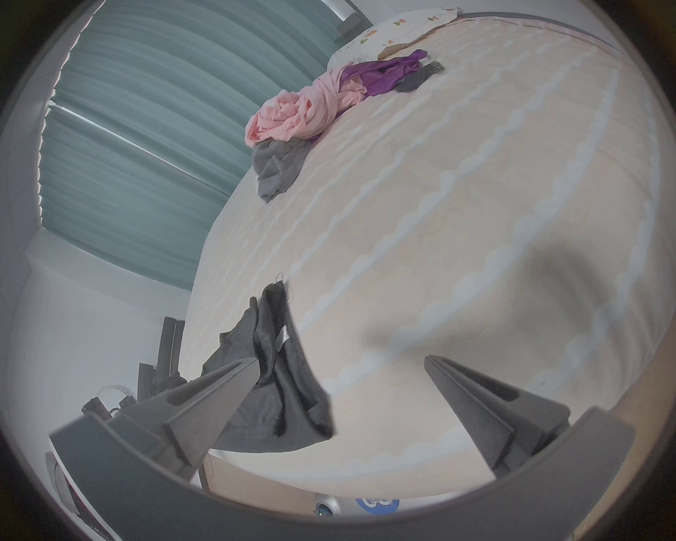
**Question:** How far does the surface at <193, 143> lie from the point of view of this shot? Answer in centimetres. Number only.
**Answer:** 101.2

**Question:** Is the surface at <208, 126> farther from the camera than the surface at <252, 330>? Reply YES or NO.
**Answer:** YES

**Question:** Looking at this photo, is the surface at <258, 133> or the surface at <326, 197> farther from where the picture was taken?
**Answer:** surface at <258, 133>

**Question:** How far does the surface at <445, 287> lie from the point of view of this shot? Answer in centimetres. Number only.
**Answer:** 11.5

